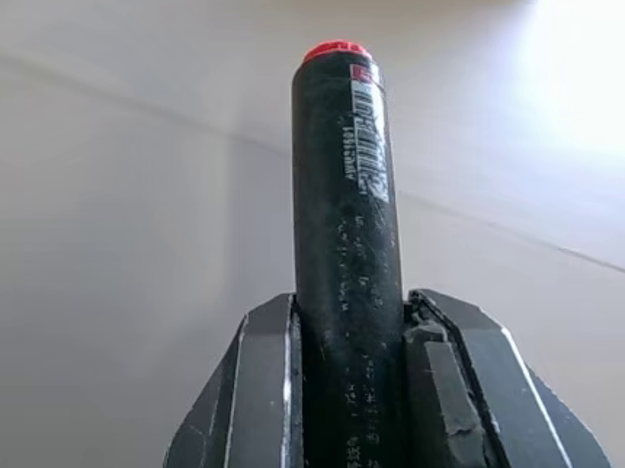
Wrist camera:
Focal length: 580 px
1. In terms of distance from the camera, does the surface at (188,289) exceed the surface at (561,409)? Return a boolean.
True
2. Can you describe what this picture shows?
A dark marker with a red end and a barcode is held upright between two black gripper fingers against a plain pale background.
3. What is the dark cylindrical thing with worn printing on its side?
It looks like a marker pen.
4. Quick one: depth of the black marker seen at (345,223)? Tell me briefly.
Somewhere near 0.09 m.
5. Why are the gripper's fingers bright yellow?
They aren't yellow; they're black.
6. If I drew a straight line from the surface at (82,92) to the black marker seen at (345,223), how long would it be? Tell me briefly.
Around 0.10 m, point to point.
7. Check: the surface at (82,92) nearer than 0.34 m to camera? Return a boolean.
True
